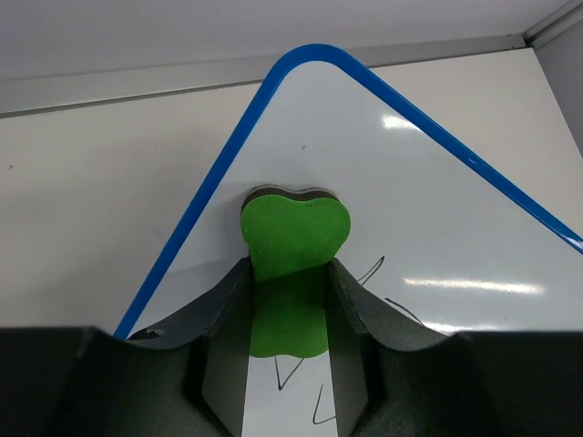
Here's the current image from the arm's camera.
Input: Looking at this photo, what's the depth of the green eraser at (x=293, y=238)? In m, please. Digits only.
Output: 0.128
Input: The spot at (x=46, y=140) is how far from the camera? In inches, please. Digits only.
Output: 8.4
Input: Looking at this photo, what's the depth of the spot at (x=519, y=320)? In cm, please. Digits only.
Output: 18.4
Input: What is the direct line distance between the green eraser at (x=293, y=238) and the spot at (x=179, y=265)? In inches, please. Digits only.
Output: 2.2
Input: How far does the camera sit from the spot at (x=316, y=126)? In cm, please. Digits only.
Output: 14.1
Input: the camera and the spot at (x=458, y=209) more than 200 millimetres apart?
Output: No.
